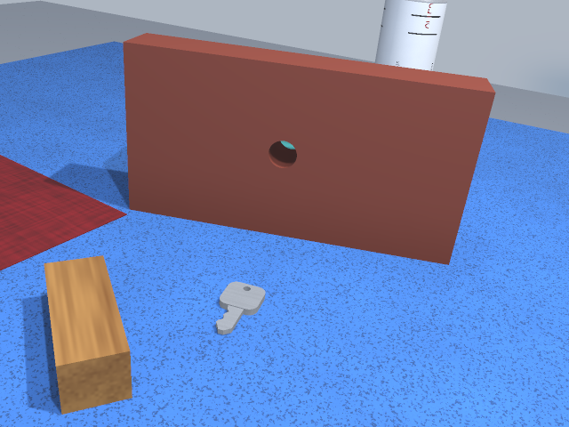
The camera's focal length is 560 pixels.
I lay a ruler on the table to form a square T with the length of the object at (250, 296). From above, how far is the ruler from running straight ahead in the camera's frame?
73 degrees
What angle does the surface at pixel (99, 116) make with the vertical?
90 degrees
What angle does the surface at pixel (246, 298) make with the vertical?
90 degrees
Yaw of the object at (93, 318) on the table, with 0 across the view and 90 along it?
66 degrees
